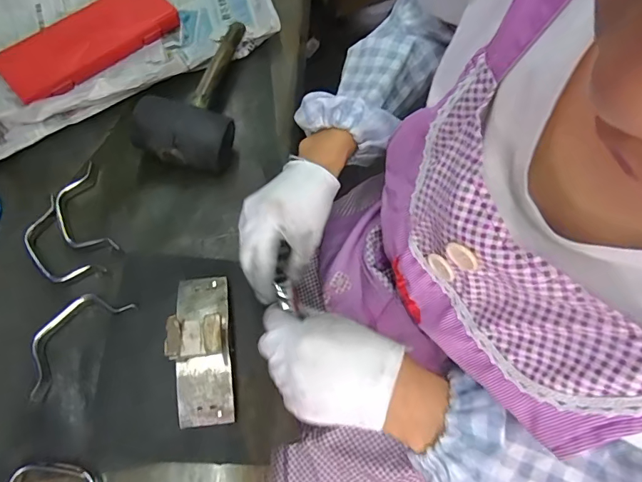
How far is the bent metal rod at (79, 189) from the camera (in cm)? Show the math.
Edges: (90, 160), (115, 251)
Actual span ≈ 11.4 cm
Span in the image = √((115 − 90)² + (251 − 160)²) = 94 px
Focal length ≈ 430 px
Depth = focal length × actual span ÷ span in the image = 430 × 11.4 ÷ 94 = 52.1 cm
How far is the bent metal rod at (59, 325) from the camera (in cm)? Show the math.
Edges: (32, 401), (132, 303)
Actual span ≈ 14.8 cm
Span in the image = √((132 − 32)² + (401 − 303)²) = 140 px
Depth = focal length × actual span ÷ span in the image = 430 × 14.8 ÷ 140 = 45.5 cm
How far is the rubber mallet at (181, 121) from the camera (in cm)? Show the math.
Edges: (227, 29), (226, 168)
Actual span ≈ 18.2 cm
Span in the image = √((227 − 226)² + (168 − 29)²) = 139 px
Depth = focal length × actual span ÷ span in the image = 430 × 18.2 ÷ 139 = 56.3 cm
